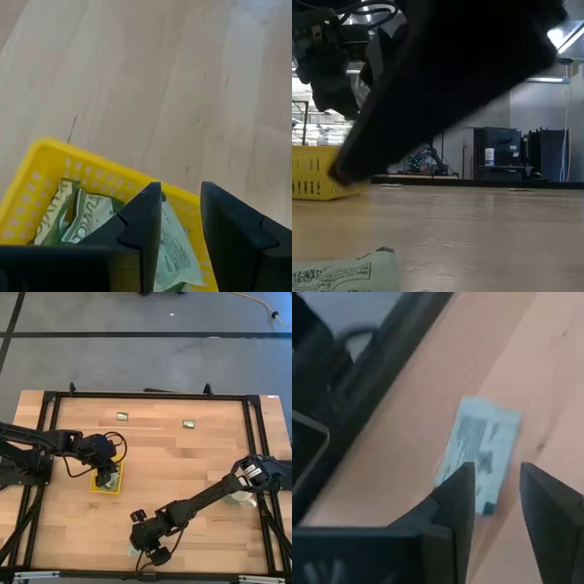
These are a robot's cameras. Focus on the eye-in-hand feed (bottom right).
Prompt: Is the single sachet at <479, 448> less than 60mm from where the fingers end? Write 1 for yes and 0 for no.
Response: 1

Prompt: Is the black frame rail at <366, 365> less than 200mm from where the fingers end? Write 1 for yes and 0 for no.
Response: 1

